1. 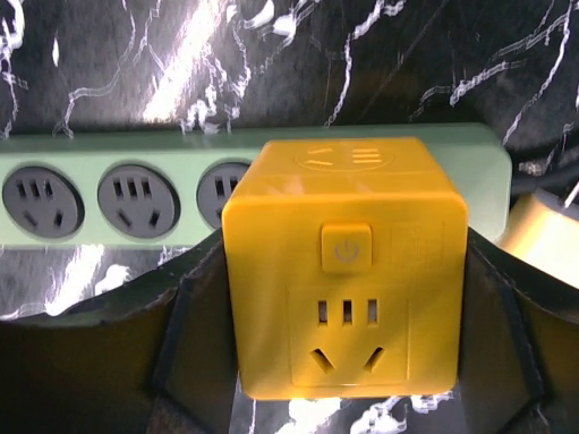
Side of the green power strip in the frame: right.
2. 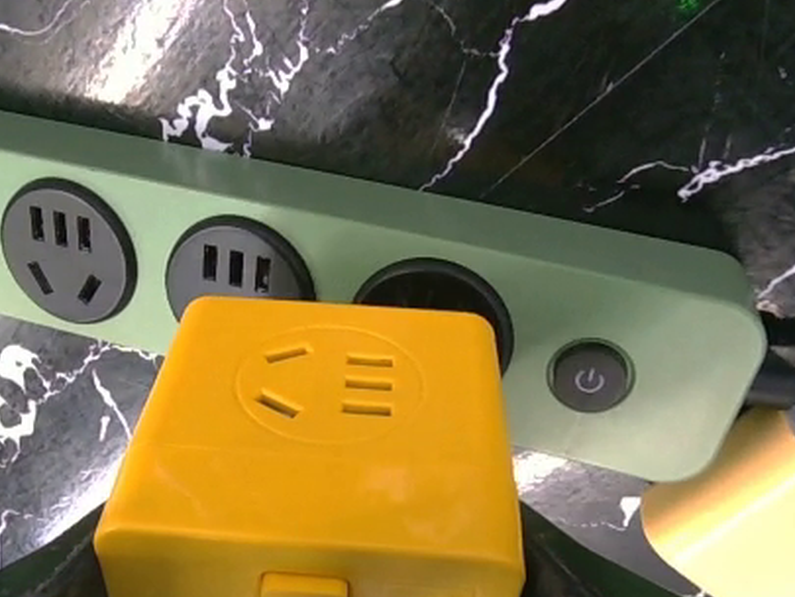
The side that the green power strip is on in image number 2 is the left.
